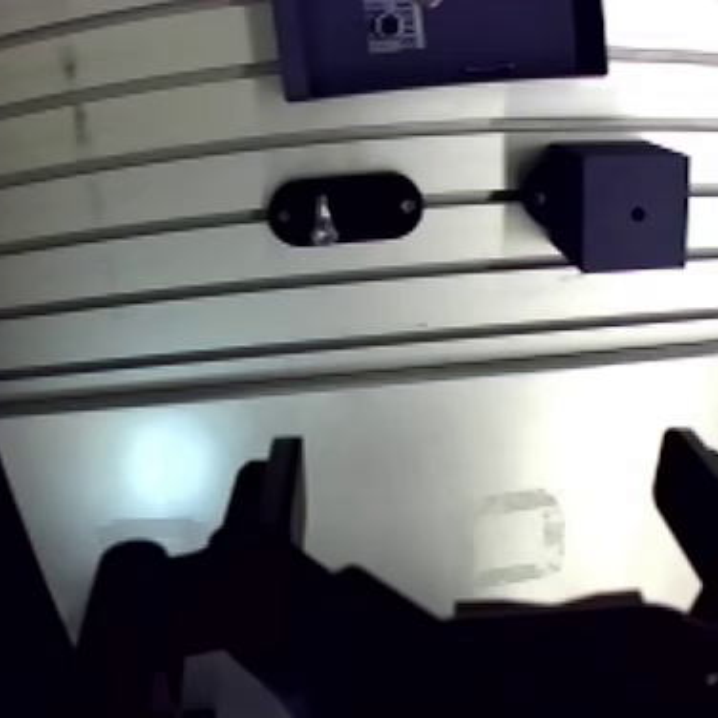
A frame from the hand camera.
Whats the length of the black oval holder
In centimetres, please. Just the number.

10.6

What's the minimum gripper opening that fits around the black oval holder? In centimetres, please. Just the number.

4.5

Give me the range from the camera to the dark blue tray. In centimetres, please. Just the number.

44.3

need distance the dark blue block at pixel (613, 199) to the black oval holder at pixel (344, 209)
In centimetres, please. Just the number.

17.4

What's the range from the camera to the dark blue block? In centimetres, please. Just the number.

42.3

